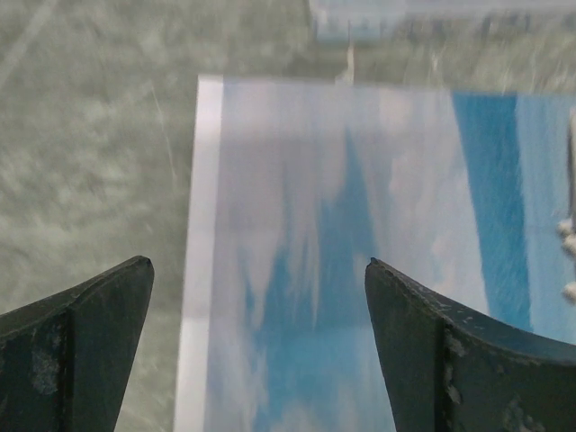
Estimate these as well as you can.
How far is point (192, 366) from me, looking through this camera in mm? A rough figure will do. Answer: Maybe 198mm.
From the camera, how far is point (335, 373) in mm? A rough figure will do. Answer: 202mm from the camera.
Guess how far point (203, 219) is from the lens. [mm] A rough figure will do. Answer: That's 213mm.
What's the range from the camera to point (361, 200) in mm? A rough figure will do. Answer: Somewhere near 221mm.
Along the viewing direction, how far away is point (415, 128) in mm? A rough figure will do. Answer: It's about 231mm away.
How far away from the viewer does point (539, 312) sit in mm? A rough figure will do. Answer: The depth is 216mm.
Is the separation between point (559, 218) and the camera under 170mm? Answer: no
